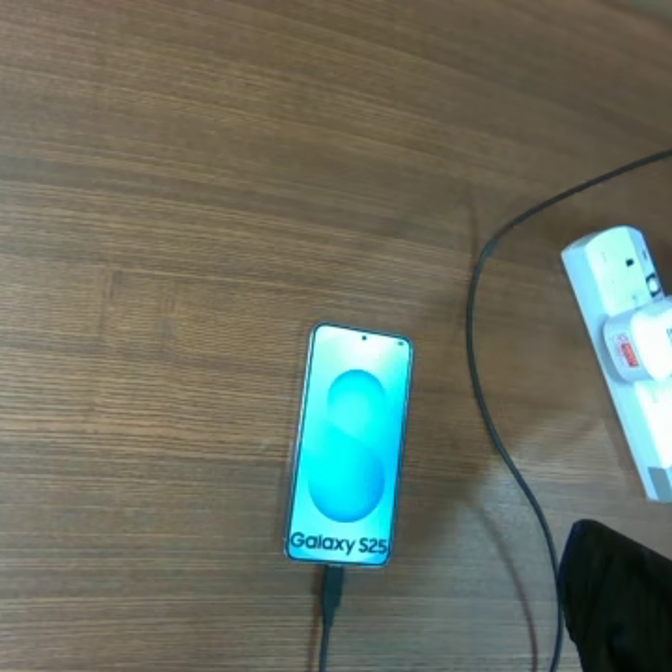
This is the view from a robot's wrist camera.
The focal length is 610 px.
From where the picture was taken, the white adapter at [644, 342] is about four hundred one millimetres away.
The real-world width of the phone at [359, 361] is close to sixty-nine millimetres.
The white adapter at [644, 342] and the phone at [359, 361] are one hundred ninety-four millimetres apart.
